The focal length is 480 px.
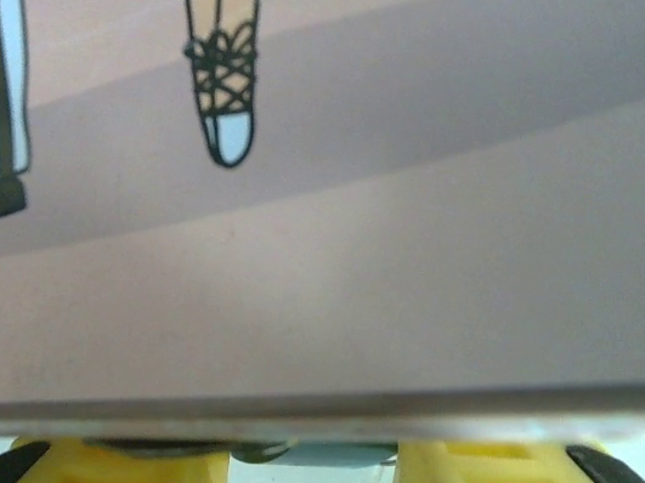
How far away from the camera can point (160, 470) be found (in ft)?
0.193

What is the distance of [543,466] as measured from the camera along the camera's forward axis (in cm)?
6.0

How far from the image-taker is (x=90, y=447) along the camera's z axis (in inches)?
2.50

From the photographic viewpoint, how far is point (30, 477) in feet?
0.182

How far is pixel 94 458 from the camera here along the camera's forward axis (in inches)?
2.35

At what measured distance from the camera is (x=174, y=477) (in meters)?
0.057

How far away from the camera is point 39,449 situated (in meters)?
0.062

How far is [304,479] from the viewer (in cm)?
11.6

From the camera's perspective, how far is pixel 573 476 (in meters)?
0.059
